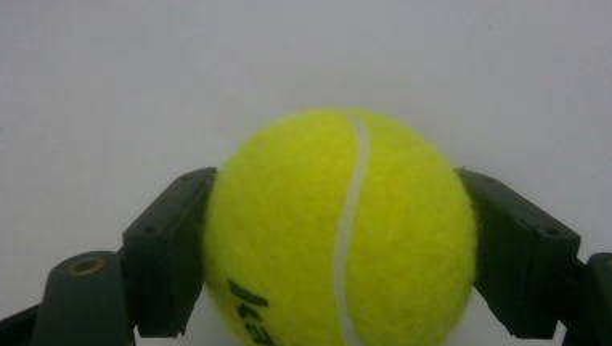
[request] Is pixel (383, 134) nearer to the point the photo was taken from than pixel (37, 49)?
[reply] Yes
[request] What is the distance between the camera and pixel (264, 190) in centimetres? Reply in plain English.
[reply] Approximately 7.0 cm.
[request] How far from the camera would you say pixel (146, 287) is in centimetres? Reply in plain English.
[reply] Depth: 6.6 cm.
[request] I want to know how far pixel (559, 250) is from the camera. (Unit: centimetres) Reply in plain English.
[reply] 6.8 cm or so.
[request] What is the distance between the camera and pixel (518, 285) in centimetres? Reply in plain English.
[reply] It's 7.2 cm away.
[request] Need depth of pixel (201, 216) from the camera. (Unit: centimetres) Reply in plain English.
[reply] Roughly 8.1 cm from the viewpoint.
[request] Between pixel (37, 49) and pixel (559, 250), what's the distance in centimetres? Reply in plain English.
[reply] It's about 23.7 cm.
